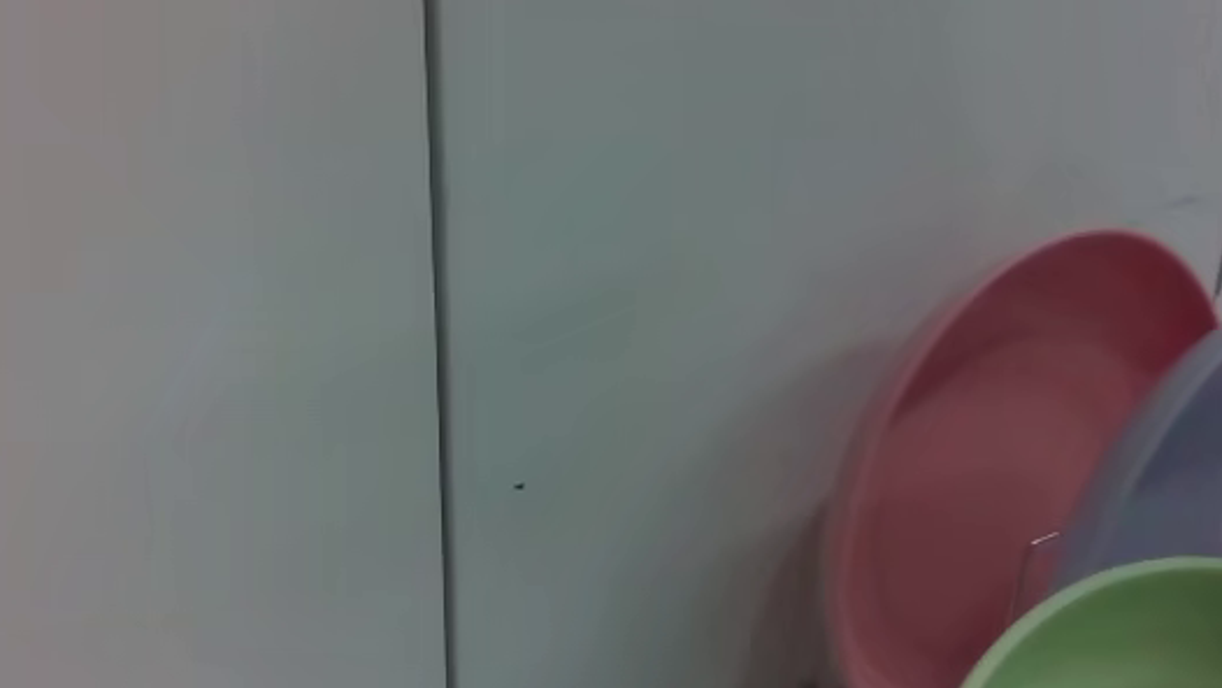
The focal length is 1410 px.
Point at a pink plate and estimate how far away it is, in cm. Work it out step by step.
Location: (993, 477)
Edges: (837, 665), (1134, 235)
Span in pixels = √((1134 − 837)² + (665 − 235)²) = 523 px
Physical span ≈ 17.1 cm
Depth = focal length × physical span ÷ span in pixels = 1410 × 17.1 ÷ 523 = 46.1 cm
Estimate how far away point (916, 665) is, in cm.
48.7
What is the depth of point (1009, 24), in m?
0.483
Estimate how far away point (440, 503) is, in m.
0.401
